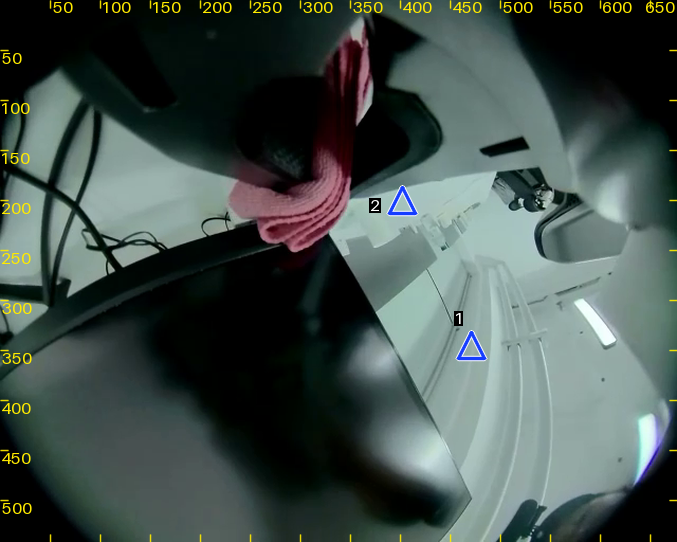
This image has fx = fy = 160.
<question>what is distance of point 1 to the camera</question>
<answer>About 1.006 m</answer>
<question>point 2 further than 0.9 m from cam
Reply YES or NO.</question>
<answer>NO</answer>
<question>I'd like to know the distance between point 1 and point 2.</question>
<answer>About 1.338 m</answer>
